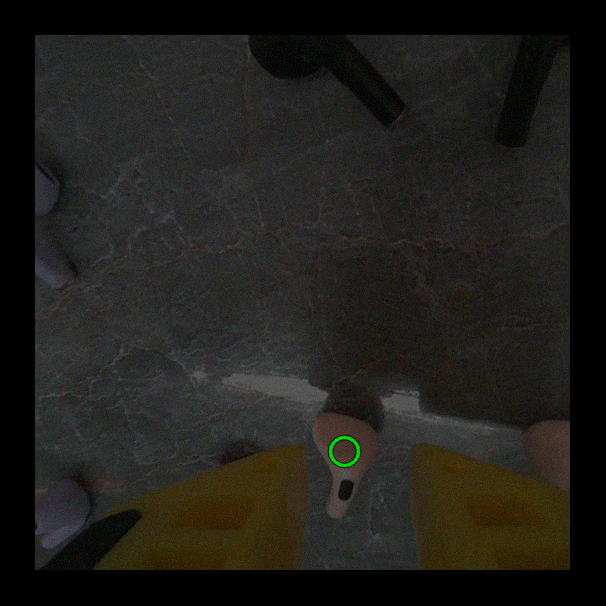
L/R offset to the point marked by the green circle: left: 0.3 cm
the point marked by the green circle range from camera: 10.5 cm
